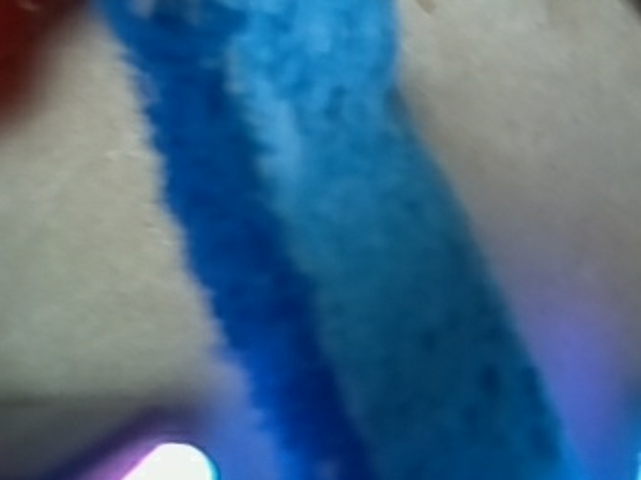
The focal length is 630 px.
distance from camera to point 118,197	0.086 meters
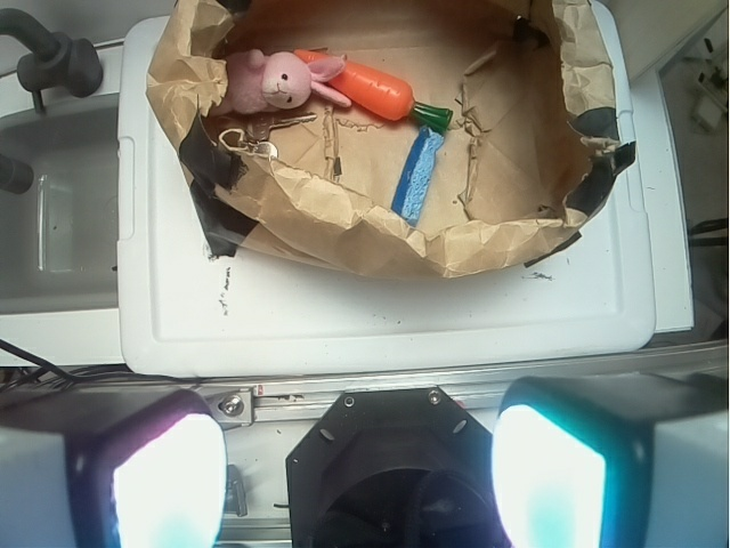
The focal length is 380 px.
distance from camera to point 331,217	0.177 meters
